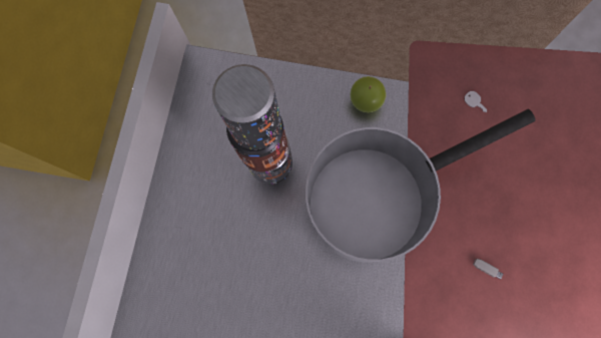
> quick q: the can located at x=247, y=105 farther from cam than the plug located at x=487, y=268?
No.
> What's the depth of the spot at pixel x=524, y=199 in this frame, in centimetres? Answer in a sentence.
It's roughly 84.0 cm from the lens.
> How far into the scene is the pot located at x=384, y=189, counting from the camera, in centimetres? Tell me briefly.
Around 84.8 cm.
